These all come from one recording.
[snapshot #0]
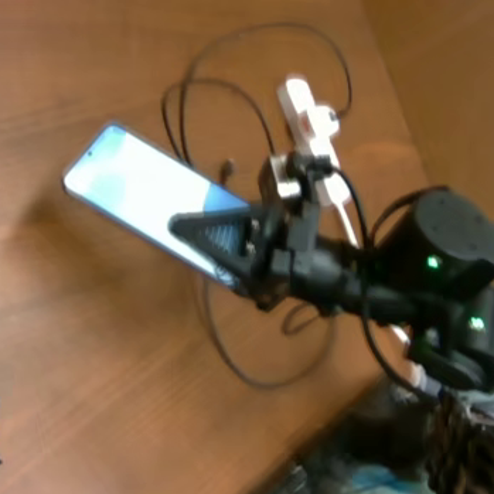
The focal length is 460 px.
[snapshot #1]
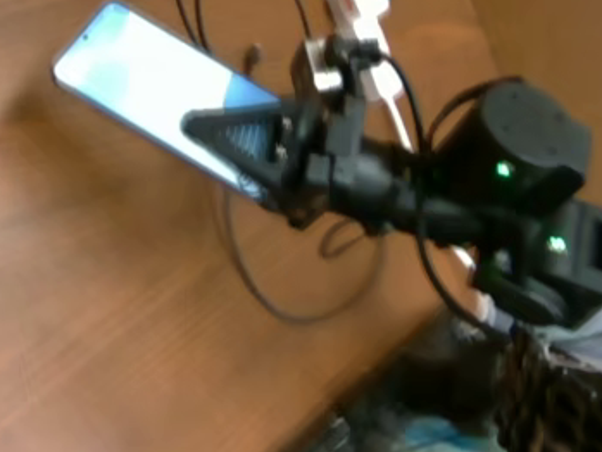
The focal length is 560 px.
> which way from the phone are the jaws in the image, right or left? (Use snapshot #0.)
Right
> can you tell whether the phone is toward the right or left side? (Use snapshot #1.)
Left
